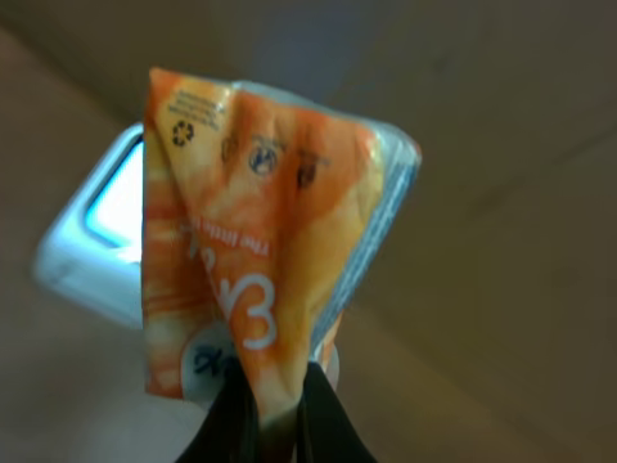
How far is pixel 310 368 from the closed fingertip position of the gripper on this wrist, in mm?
11

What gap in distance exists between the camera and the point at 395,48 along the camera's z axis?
0.886 ft

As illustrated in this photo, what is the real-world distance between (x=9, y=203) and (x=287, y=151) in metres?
0.316

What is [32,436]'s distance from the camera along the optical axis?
0.831 ft

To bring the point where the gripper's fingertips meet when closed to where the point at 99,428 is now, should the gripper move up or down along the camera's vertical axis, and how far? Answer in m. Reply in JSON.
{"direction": "down", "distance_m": 0.099}

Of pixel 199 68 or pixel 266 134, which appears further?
pixel 199 68

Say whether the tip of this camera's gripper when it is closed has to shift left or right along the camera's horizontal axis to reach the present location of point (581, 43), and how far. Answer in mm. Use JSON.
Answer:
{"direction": "right", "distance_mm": 153}

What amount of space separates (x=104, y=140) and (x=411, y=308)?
0.339m

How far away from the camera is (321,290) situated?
0.248 feet

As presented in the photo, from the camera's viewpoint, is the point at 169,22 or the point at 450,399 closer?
the point at 169,22

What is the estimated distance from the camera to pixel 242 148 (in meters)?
0.077

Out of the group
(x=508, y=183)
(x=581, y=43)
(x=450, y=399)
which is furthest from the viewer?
(x=450, y=399)

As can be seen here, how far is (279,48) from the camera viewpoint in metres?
0.301

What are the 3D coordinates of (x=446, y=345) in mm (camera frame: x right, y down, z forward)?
(148, 122, 454)

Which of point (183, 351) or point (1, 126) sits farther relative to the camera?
point (1, 126)

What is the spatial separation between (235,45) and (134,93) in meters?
0.133

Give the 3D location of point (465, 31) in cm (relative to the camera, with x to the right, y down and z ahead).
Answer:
(9.3, -11.8, 24.8)

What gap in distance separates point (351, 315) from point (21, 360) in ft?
0.927

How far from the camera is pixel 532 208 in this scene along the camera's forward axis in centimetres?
31.4

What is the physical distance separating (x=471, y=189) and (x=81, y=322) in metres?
0.305

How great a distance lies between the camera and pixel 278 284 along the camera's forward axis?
76 millimetres

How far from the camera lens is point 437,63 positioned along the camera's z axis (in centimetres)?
26.7

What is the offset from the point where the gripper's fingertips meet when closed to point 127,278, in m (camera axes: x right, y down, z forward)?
(-0.121, -0.002, 0.189)

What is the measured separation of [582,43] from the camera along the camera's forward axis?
0.231 metres

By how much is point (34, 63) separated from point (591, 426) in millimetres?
677

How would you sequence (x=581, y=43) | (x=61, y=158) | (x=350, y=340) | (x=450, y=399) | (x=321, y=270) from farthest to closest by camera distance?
(x=450, y=399) → (x=350, y=340) → (x=61, y=158) → (x=581, y=43) → (x=321, y=270)

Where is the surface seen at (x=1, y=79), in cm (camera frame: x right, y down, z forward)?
(-26.0, -12.9, 33.8)
